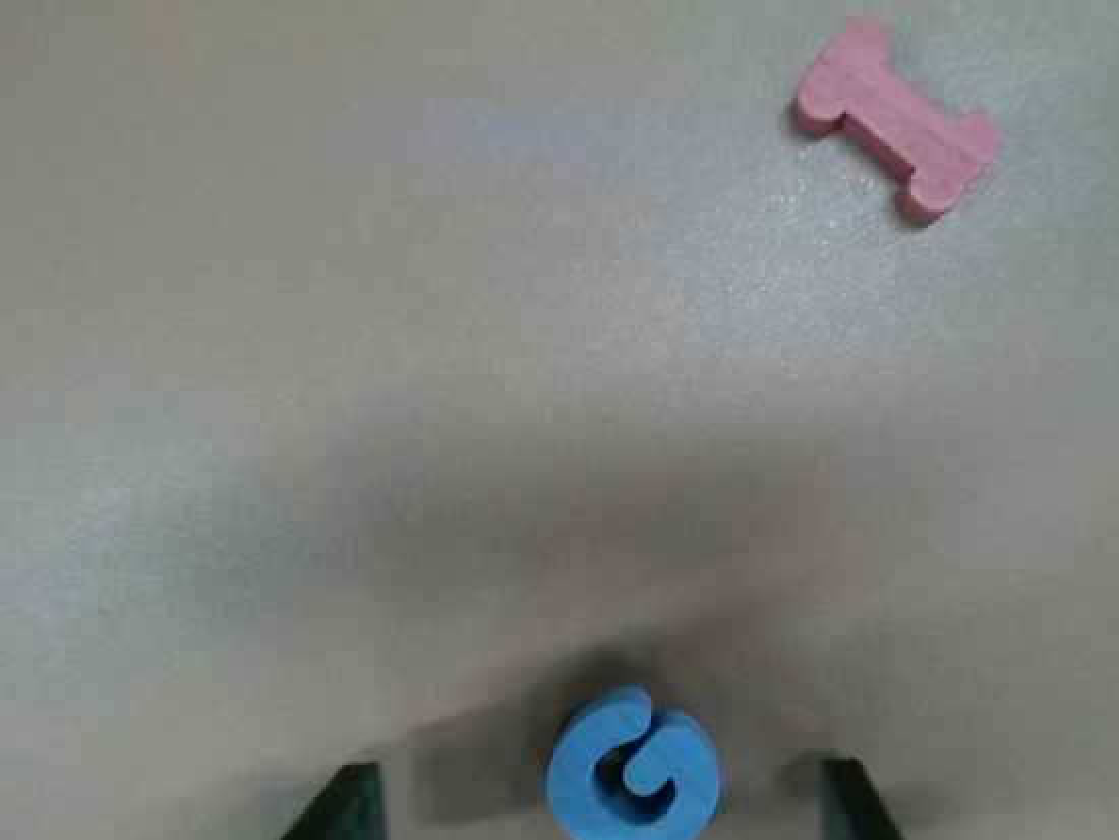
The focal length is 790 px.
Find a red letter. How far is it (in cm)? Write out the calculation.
Location: (900, 114)
Edges: (817, 59), (971, 187)
Apparent size = sqrt((971 - 817)**2 + (187 - 59)**2) = 200 px
True size ~ 3.3 cm
Distance = focal length * true size / apparent size = 790 * 3.3 / 200 = 13.0 cm
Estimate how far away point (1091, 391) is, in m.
0.138
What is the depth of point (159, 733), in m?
0.158
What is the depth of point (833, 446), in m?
0.142
